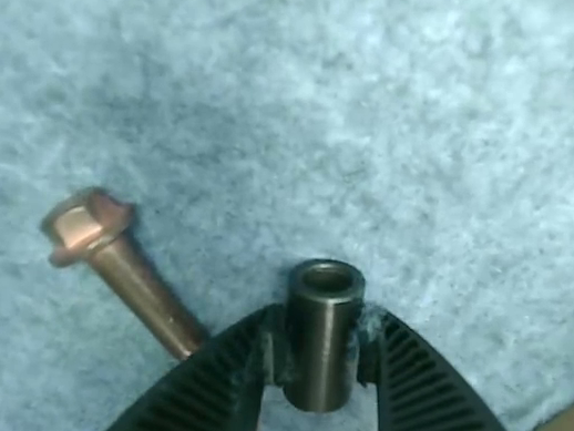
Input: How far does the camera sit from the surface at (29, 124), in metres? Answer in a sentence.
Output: The surface at (29, 124) has a depth from the camera of 0.114 m.
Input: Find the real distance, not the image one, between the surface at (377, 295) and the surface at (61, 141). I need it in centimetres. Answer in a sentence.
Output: A straight line from the surface at (377, 295) to the surface at (61, 141) would be 8.1 cm long.
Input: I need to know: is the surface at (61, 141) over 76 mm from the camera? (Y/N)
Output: Y
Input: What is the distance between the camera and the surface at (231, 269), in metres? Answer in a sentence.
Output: The z-distance from the camera to the surface at (231, 269) is 0.125 m.
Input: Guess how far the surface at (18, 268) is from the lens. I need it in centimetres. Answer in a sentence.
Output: The surface at (18, 268) appears at a camera distance of 13.1 cm.
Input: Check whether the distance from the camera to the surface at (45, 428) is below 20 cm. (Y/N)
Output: Y
